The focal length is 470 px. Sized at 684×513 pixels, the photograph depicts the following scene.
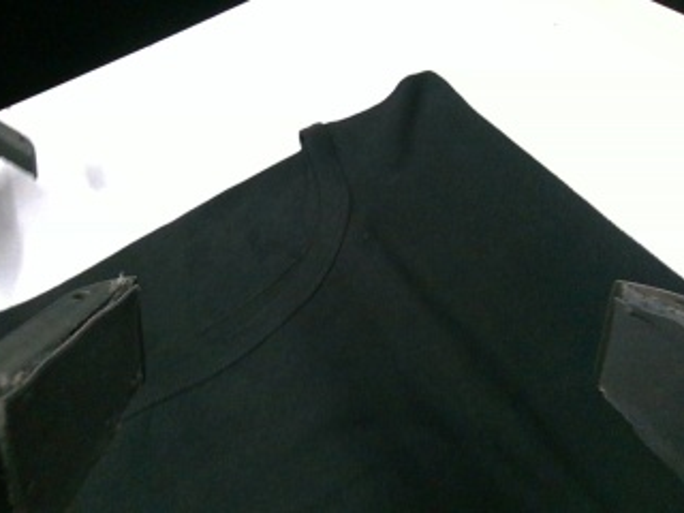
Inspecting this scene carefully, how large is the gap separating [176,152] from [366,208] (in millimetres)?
142

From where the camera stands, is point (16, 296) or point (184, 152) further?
point (184, 152)

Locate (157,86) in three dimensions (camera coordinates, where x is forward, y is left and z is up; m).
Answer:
(0.356, 0.145, 0.133)

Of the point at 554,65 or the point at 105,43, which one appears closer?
the point at 554,65

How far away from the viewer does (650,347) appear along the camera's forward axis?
0.259ft

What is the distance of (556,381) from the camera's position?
0.196 metres

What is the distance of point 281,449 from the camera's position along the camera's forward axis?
195 millimetres

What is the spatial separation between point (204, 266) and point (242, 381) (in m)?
0.073

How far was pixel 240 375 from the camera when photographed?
0.705 feet

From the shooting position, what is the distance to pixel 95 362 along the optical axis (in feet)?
0.230

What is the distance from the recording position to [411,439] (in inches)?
7.53

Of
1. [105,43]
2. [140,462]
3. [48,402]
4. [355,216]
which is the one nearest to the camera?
[48,402]

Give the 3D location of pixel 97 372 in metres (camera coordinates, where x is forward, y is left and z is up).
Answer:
(0.071, 0.038, -0.018)

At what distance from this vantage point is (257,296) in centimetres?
23.8

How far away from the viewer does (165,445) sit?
201 mm

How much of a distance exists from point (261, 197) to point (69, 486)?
0.223 metres

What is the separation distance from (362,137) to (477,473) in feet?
0.643

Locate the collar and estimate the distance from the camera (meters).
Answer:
(298, 268), 0.244 meters
